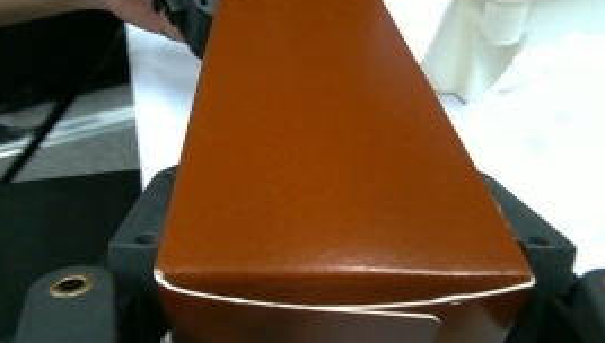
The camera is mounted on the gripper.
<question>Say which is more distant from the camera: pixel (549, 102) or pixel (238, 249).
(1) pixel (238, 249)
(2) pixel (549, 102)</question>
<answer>(2)</answer>
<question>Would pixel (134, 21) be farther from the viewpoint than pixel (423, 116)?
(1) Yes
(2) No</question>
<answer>(1)</answer>
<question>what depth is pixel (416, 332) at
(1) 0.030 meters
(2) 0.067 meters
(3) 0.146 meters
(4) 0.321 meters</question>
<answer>(2)</answer>
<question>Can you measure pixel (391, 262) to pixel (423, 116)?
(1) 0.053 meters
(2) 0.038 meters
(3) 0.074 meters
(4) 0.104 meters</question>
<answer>(2)</answer>
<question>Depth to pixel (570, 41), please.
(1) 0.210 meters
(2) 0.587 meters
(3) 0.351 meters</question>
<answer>(1)</answer>
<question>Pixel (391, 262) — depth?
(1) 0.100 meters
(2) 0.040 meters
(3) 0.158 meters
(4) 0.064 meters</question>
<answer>(4)</answer>
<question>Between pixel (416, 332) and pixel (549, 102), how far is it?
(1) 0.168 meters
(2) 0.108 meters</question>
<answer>(1)</answer>
